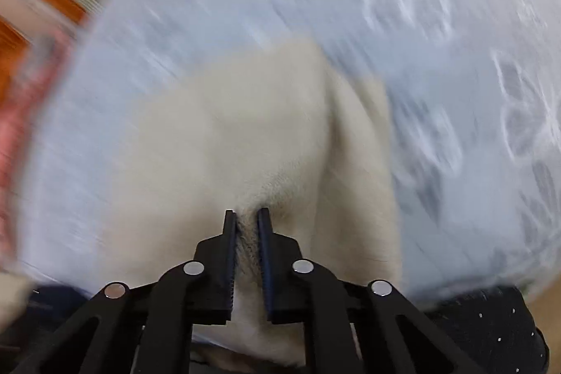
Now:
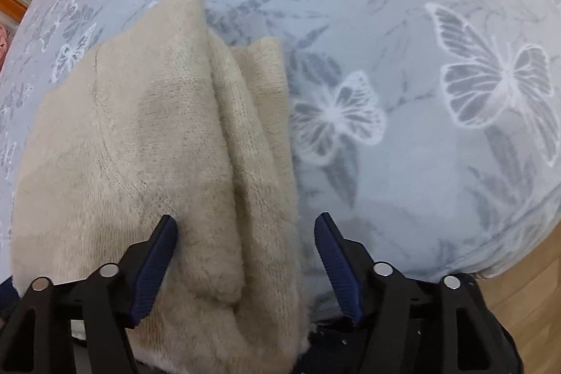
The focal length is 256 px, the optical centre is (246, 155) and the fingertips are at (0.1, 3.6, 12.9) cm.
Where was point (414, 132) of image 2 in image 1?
[481, 163]
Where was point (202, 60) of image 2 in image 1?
[322, 95]
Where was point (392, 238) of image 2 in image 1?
[463, 248]
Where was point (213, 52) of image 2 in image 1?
[332, 90]
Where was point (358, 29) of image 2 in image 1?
[440, 73]
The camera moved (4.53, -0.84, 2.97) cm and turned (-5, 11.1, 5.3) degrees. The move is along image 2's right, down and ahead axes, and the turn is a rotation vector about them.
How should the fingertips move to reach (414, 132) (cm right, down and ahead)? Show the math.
Match in image 1: (481, 163)
Lens distortion: too large to triangulate
Depth by eye ≈ 13.5 cm
Right of the camera ≈ 10.6 cm
Down from the camera ≈ -1.4 cm
From the fingertips = (right, down, depth) − fingertips = (10.6, -1.4, 13.5) − (0.1, 3.6, 12.9) = (10.5, -5.0, 0.6) cm
Between the fingers? no
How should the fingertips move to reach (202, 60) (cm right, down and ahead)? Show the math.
Match in image 1: (322, 95)
Lens distortion: too large to triangulate
Depth by eye ≈ 13.2 cm
Right of the camera ≈ -2.4 cm
Down from the camera ≈ -5.2 cm
From the fingertips = (right, down, depth) − fingertips = (-2.4, -5.2, 13.2) − (0.1, 3.6, 12.9) = (-2.5, -8.8, 0.3) cm
Between the fingers? no
